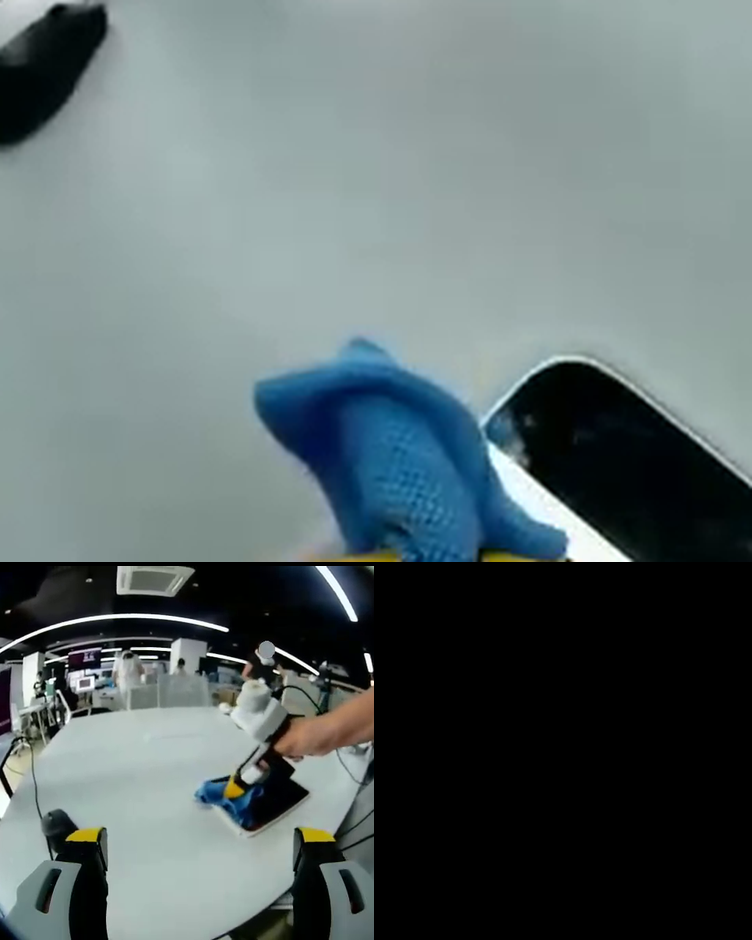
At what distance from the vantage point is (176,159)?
0.220 m

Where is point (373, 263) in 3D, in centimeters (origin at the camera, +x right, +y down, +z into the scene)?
(-0.1, -0.5, 17.9)

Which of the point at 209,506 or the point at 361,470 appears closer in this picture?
the point at 361,470

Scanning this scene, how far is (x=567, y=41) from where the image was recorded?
0.708ft

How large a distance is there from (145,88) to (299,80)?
3.21 inches

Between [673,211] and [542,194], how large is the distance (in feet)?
0.145

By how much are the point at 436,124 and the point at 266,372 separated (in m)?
0.106

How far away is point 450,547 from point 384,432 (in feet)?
0.090

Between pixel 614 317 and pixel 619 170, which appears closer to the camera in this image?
pixel 614 317

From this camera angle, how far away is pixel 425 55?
22.4 centimetres

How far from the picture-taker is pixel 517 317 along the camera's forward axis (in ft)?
0.529

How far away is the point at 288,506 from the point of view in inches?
5.76

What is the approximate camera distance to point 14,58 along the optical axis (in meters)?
0.249

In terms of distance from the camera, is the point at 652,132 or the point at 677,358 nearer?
the point at 677,358

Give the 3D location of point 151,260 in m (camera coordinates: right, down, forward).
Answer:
(-0.081, -0.008, 0.197)

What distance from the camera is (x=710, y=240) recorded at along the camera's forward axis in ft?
0.530

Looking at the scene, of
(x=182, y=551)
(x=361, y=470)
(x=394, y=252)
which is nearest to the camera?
(x=361, y=470)

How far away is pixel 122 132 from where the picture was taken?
0.238 metres

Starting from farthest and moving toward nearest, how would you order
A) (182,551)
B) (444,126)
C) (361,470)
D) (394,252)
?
(444,126) → (394,252) → (182,551) → (361,470)

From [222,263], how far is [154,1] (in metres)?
0.210

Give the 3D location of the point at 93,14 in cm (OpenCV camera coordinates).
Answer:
(-16.1, -15.1, 27.5)

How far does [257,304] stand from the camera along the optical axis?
17.9 centimetres

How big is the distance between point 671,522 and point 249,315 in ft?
0.443
